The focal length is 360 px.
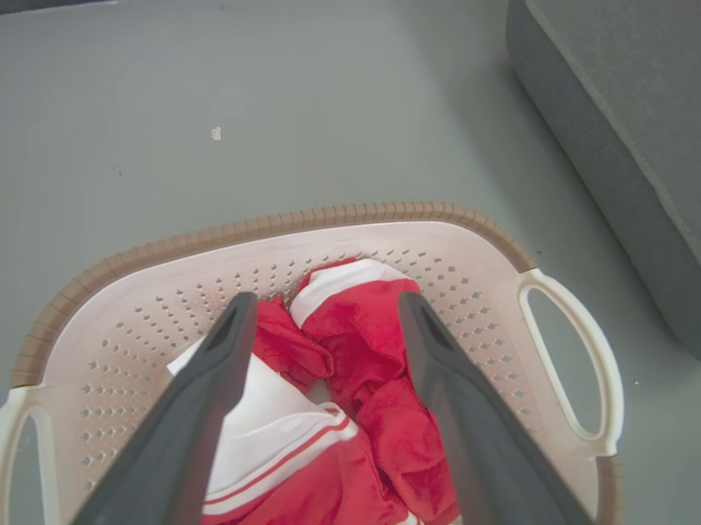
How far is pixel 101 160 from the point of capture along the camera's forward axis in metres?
0.347

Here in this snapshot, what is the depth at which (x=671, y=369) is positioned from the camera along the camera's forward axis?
43.3cm

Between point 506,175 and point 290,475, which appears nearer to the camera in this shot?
point 290,475

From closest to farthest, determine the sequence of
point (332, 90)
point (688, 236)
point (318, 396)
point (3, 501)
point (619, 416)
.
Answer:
point (3, 501)
point (619, 416)
point (318, 396)
point (688, 236)
point (332, 90)

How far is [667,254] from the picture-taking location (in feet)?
1.222

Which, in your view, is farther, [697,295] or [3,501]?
[697,295]

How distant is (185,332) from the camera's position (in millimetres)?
256

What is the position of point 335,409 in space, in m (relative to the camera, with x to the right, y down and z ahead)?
(-0.010, 0.097, 0.239)

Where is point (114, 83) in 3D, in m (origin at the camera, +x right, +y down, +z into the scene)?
(-0.264, -0.201, 0.379)

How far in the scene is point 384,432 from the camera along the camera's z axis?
0.207 metres

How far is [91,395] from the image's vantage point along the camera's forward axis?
18.8 centimetres

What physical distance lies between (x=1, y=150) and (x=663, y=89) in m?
0.630

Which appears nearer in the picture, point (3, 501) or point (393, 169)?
point (3, 501)

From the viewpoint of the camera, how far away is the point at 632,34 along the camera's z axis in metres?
0.326

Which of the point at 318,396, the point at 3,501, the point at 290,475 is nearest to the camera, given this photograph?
the point at 3,501

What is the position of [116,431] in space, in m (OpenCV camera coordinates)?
(-0.139, 0.101, 0.207)

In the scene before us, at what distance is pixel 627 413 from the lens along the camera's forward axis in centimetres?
40.0

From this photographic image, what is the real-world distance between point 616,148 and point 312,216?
0.366 metres

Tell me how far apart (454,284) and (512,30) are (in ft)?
1.288

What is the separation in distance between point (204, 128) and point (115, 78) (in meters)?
0.119

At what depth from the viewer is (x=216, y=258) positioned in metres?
0.193

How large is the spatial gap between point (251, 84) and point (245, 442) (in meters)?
0.387

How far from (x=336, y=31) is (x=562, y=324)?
0.475 meters
